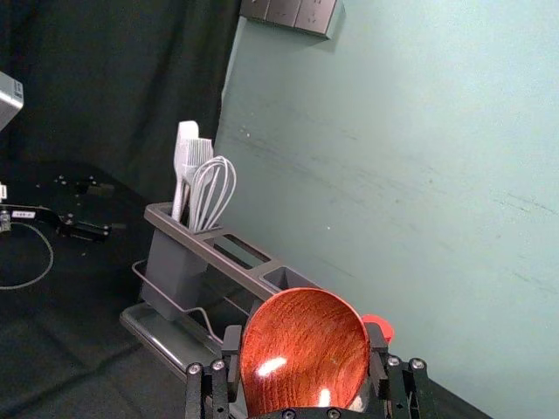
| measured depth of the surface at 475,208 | 28.4 inches |
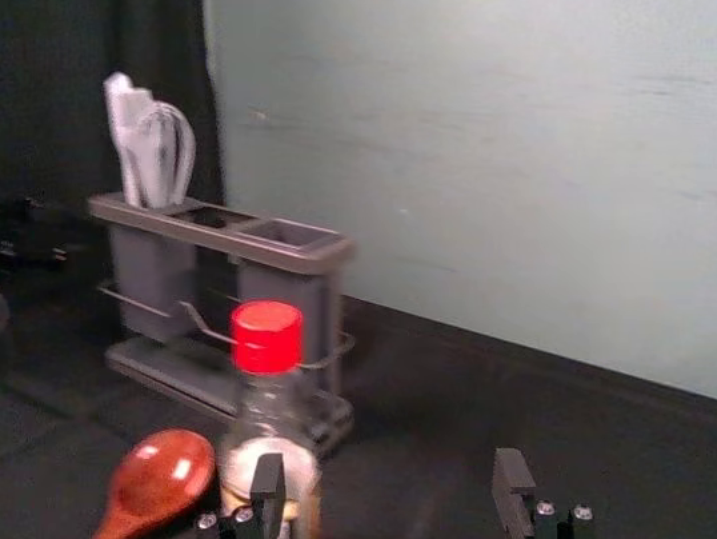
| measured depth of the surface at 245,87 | 40.3 inches |
